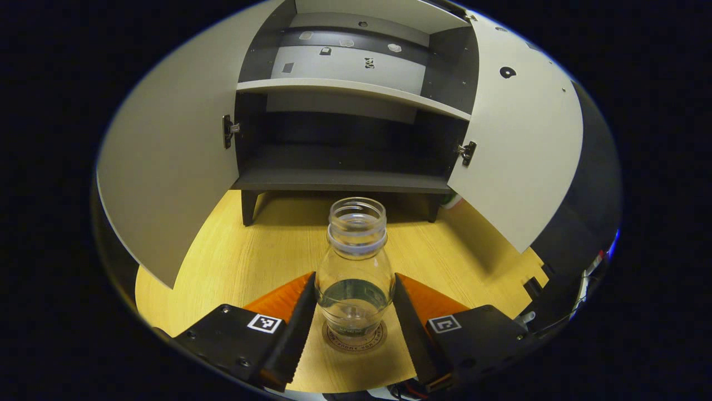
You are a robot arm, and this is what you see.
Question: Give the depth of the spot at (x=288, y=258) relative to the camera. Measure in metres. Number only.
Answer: 0.279

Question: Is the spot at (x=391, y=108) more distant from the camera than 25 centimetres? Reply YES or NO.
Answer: YES.

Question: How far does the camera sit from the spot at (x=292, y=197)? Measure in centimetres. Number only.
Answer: 42.9

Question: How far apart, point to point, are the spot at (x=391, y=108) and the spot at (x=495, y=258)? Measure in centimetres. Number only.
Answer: 55.7

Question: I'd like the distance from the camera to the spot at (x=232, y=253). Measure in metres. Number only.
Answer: 0.260

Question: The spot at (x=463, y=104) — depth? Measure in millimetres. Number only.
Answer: 293

